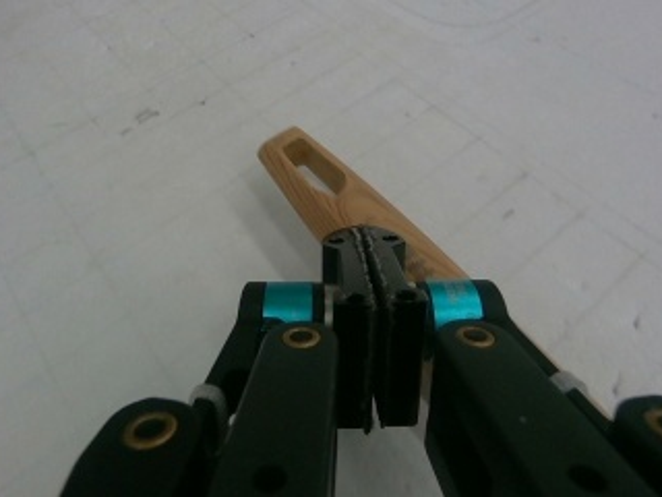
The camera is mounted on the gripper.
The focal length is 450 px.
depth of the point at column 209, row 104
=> The camera is 16.2 centimetres from the point at column 209, row 104.
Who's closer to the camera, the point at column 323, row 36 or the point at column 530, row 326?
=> the point at column 530, row 326
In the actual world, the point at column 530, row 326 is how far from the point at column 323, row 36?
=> It's about 13.4 centimetres.
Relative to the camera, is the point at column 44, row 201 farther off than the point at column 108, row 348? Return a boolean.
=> true
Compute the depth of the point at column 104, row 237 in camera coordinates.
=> 13.4 centimetres from the camera.
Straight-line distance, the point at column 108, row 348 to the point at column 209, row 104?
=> About 9.3 centimetres.
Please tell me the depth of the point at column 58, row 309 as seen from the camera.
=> Close to 12.2 centimetres.
